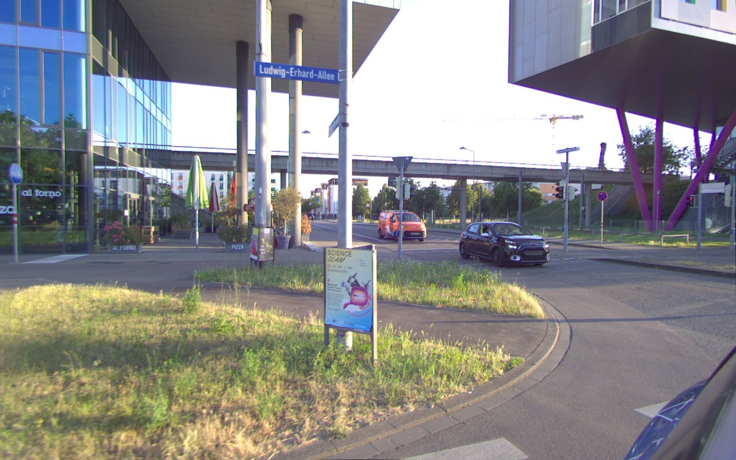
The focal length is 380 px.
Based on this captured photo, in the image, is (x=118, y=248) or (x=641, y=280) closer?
(x=641, y=280)

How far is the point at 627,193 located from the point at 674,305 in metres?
56.7

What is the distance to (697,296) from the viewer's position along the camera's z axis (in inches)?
296

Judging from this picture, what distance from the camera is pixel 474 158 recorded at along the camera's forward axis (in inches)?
1597

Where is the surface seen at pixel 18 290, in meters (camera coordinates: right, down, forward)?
(-6.16, 1.12, 6.82)

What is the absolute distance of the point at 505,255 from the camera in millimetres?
12237

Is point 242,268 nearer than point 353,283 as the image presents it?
No

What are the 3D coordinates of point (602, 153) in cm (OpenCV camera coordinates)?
(3907, -1127, 6199)

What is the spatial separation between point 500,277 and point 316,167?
101ft

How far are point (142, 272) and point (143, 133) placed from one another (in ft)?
45.2

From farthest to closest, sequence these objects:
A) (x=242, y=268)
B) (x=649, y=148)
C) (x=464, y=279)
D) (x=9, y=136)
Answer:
(x=649, y=148)
(x=9, y=136)
(x=242, y=268)
(x=464, y=279)

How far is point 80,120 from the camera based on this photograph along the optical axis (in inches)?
562

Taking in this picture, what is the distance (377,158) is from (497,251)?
28.2 metres

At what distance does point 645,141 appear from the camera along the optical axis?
58.5m

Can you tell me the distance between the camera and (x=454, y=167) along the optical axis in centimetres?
4212

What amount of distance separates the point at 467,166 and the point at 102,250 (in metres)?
35.7

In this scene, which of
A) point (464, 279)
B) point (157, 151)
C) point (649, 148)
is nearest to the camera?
point (464, 279)

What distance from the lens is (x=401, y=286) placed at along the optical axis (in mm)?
8103

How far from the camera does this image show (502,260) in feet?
40.8

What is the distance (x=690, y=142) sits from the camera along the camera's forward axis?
2229 inches

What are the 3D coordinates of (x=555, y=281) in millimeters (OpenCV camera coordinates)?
(4715, 1331, 9339)

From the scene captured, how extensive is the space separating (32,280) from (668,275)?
1552cm

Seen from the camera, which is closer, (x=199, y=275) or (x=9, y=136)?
(x=199, y=275)
